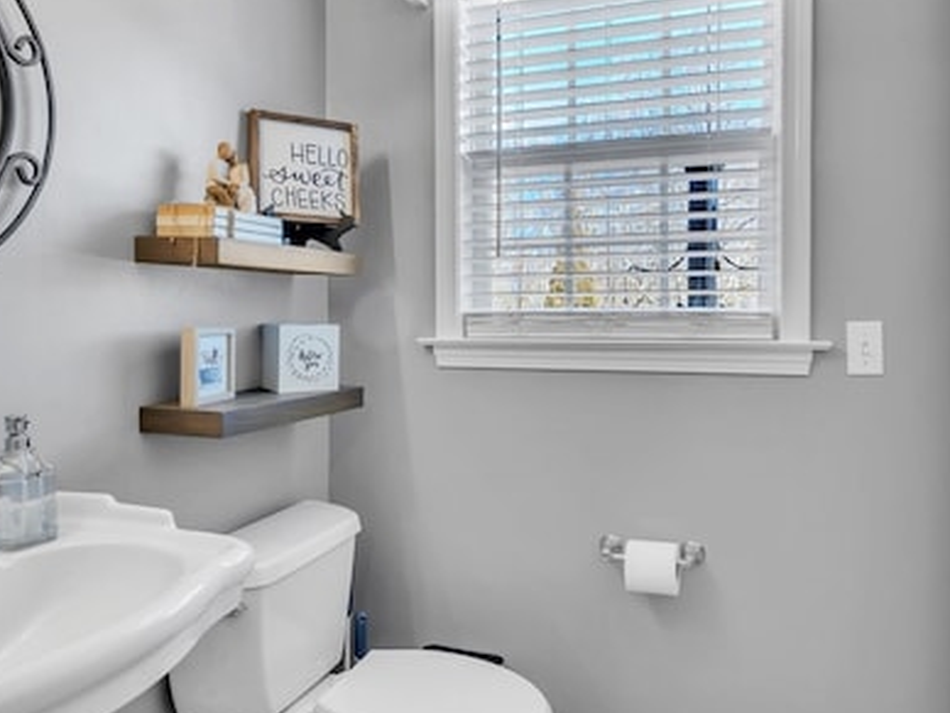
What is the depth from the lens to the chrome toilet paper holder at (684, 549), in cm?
176.4
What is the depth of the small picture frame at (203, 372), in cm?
155.4
